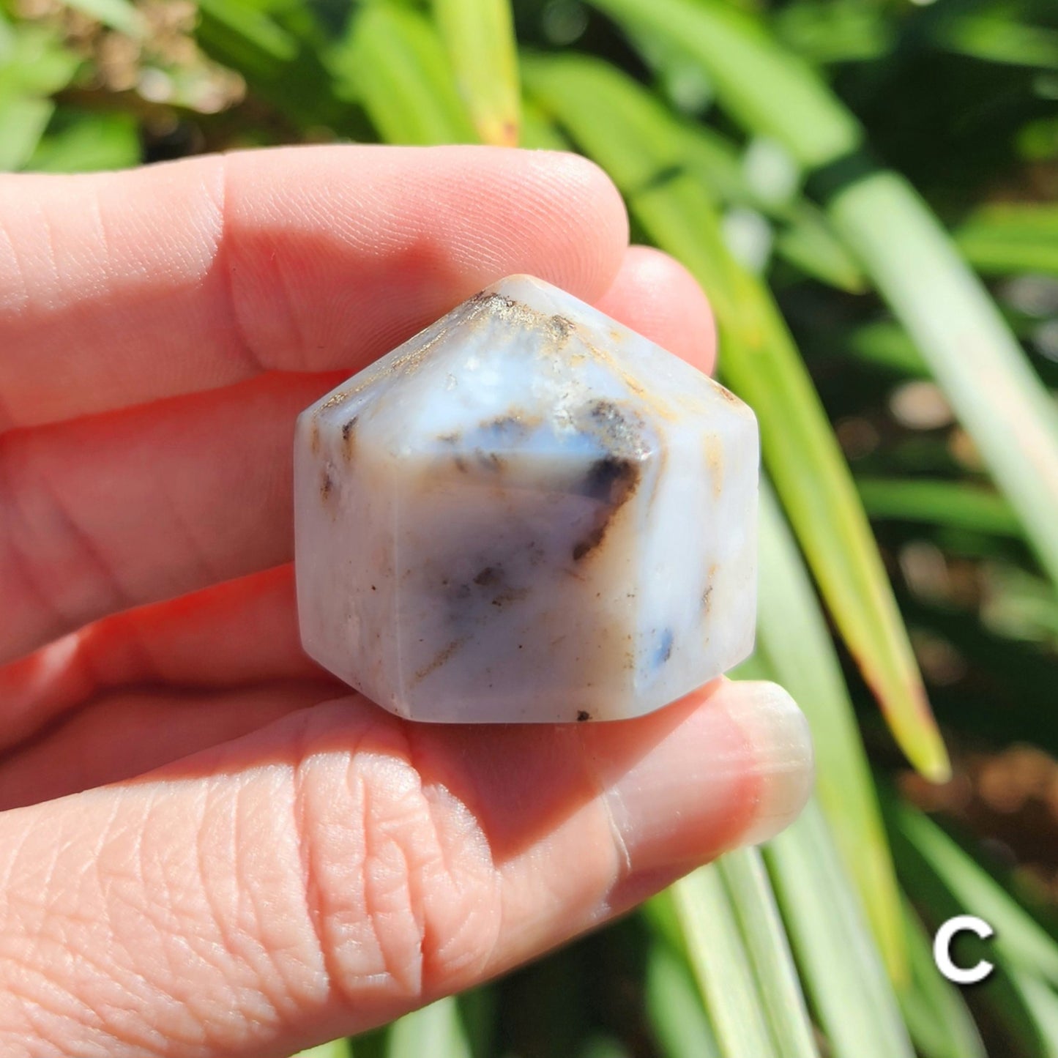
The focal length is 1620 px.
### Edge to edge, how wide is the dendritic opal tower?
~0.038 m

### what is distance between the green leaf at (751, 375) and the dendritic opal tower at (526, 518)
~0.058 m

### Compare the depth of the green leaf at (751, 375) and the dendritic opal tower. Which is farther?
the green leaf

